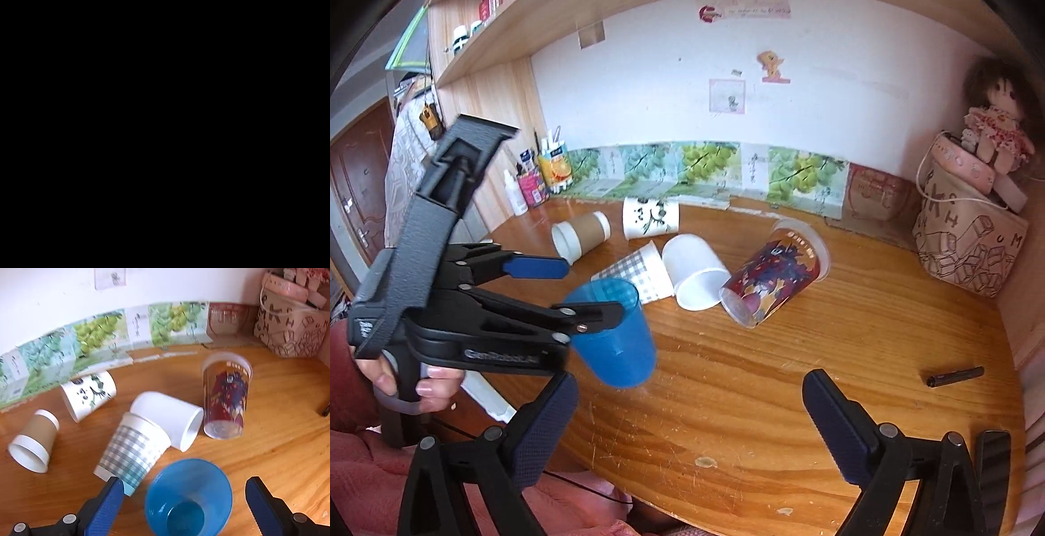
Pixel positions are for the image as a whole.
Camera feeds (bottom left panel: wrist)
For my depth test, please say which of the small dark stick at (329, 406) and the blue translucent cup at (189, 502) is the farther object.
small dark stick
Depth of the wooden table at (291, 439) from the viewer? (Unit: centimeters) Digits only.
26.3
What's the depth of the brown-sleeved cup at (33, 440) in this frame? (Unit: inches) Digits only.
8.6
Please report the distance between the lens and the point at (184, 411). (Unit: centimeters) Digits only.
24.0
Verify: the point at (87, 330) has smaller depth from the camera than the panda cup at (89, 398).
nope
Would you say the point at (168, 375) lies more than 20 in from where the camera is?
nope
